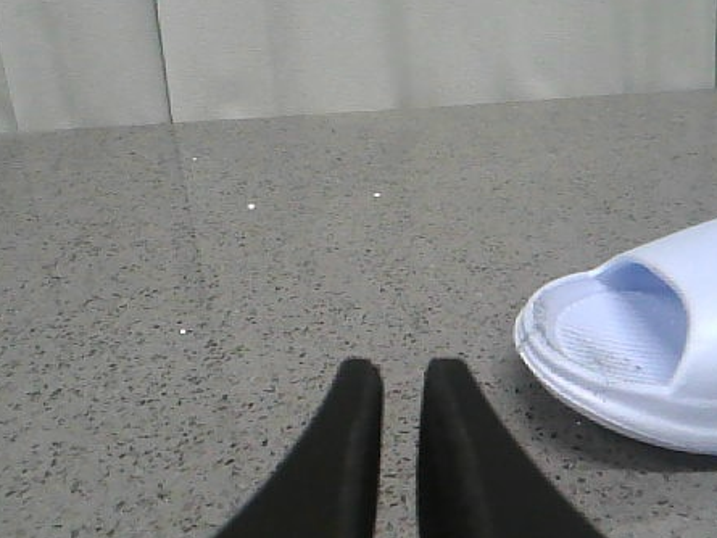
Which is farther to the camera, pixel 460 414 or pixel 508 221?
pixel 508 221

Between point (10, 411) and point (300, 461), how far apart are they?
0.802 feet

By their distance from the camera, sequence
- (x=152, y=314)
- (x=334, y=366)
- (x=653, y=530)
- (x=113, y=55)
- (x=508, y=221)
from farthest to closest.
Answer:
(x=113, y=55) → (x=508, y=221) → (x=152, y=314) → (x=334, y=366) → (x=653, y=530)

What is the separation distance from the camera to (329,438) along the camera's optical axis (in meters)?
0.090

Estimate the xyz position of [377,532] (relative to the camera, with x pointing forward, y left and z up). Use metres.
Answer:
(0.230, -0.006, -0.073)

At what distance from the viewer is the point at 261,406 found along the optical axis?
0.287 metres

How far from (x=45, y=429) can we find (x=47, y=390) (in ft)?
0.078

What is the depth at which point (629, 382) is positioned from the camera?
0.762 ft

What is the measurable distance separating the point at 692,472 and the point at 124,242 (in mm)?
300

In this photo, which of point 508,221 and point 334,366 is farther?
point 508,221

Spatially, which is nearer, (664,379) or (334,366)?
(664,379)

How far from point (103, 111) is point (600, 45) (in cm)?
39.5

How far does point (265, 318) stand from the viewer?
0.342 m

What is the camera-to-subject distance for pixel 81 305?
368 mm

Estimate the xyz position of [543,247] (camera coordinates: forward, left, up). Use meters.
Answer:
(0.381, -0.090, 0.010)

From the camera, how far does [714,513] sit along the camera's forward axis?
22.5 centimetres

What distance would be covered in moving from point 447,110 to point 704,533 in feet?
1.430

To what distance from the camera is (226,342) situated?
327mm

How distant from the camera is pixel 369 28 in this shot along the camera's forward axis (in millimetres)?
606

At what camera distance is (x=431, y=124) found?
0.576m

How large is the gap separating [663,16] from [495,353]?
1.382ft

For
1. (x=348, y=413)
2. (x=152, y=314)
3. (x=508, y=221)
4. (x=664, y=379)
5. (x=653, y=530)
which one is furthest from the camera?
(x=508, y=221)

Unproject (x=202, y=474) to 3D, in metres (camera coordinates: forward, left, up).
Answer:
(0.259, 0.048, -0.063)
